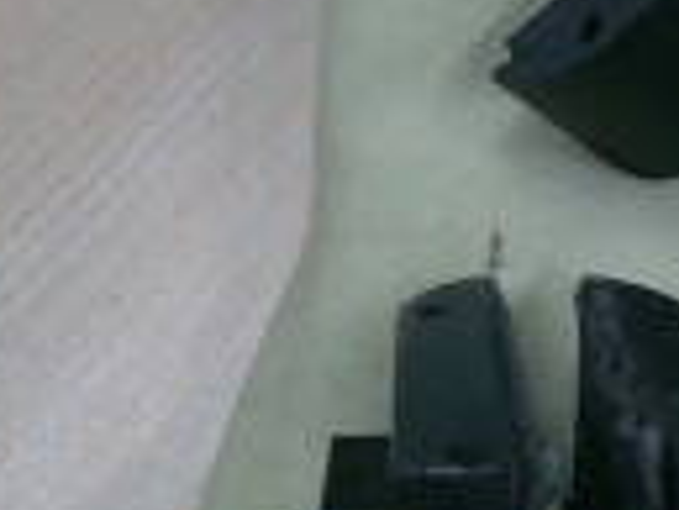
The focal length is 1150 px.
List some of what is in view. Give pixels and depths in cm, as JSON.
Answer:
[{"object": "sock", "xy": [439, 160], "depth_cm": 12.0}]

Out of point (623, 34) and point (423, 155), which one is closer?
point (623, 34)

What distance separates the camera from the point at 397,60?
0.418ft

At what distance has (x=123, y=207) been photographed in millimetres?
144

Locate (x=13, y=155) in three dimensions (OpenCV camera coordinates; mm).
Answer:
(-40, -12, 147)

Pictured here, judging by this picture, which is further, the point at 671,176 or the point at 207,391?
the point at 207,391

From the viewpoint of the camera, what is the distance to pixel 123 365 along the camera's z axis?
0.443 feet

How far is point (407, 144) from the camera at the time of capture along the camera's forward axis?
123 millimetres

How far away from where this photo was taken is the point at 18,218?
143 millimetres

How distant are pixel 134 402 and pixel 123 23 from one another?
5.3cm

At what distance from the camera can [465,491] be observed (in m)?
0.069

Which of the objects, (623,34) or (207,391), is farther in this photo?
(207,391)

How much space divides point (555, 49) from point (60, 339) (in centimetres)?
6.9

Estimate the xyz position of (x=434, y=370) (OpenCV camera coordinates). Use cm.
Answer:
(0.7, 0.8, 8.2)

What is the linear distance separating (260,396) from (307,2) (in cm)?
6.9

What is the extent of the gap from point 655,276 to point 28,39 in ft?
0.293

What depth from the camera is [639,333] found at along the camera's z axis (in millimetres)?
85

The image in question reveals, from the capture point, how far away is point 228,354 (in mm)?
136
